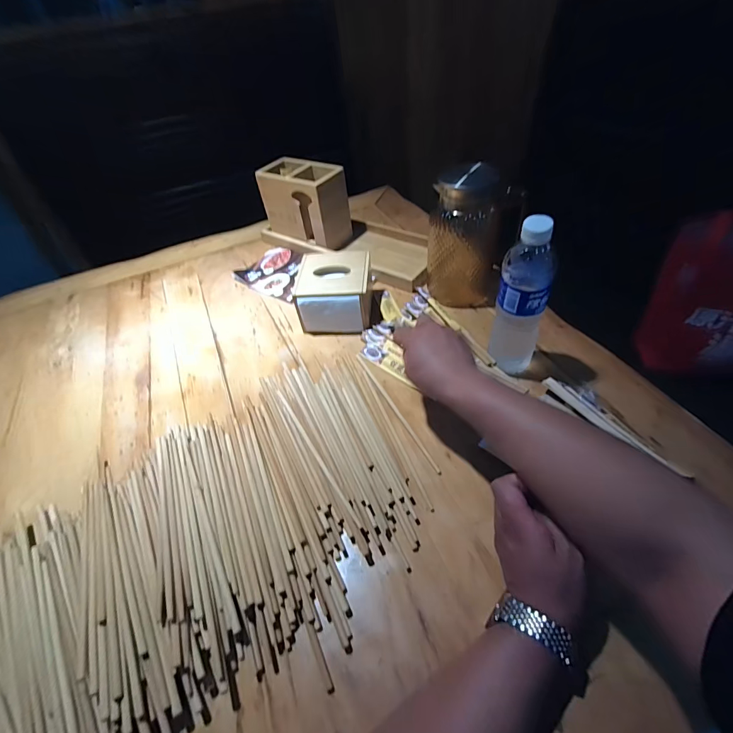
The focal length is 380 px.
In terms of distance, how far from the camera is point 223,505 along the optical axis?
442 mm

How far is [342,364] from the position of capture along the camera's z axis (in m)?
0.606

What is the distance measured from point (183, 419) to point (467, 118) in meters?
1.413

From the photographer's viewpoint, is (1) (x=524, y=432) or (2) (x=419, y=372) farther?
(2) (x=419, y=372)

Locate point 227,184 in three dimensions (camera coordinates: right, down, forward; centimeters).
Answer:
(-56.3, -73.3, 153.5)

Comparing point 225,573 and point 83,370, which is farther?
point 83,370

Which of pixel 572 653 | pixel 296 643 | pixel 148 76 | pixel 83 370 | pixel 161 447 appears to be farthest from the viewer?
pixel 148 76

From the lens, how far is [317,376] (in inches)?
22.93

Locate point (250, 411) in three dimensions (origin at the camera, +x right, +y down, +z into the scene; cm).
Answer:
(-16.5, 6.4, 54.2)

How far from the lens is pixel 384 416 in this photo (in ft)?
1.736

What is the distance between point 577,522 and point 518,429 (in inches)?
3.32

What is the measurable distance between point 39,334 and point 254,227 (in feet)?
1.752

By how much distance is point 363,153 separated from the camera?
63.68 inches

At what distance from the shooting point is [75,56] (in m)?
1.066

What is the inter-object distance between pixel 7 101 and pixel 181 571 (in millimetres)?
1334

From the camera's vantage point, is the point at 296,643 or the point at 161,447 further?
the point at 161,447

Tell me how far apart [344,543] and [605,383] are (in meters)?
0.418

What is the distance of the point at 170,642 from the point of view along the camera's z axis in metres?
0.343

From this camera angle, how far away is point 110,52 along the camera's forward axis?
113.2 cm

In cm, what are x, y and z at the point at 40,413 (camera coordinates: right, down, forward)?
(-52.2, 7.5, 60.9)

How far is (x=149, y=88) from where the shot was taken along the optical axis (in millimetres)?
1218

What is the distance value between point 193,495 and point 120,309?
51.9 centimetres

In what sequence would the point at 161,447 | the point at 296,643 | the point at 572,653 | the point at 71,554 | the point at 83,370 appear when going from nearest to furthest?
the point at 572,653
the point at 296,643
the point at 71,554
the point at 161,447
the point at 83,370
